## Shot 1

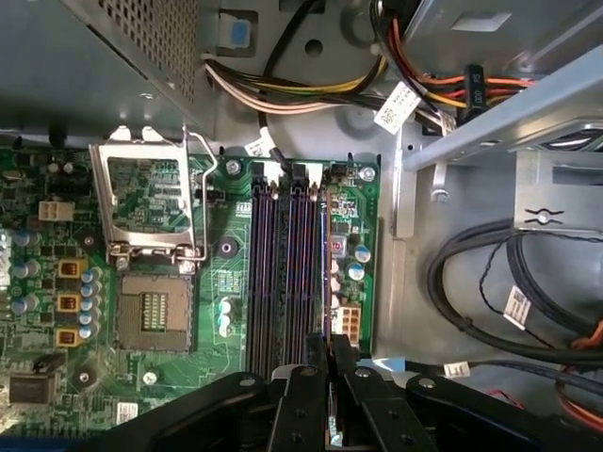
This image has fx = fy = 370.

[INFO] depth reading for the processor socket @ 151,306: 7.9 in
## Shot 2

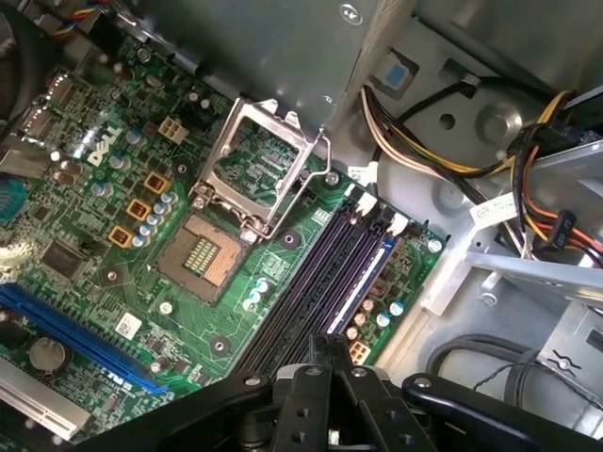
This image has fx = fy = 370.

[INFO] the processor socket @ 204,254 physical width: 1.6 in
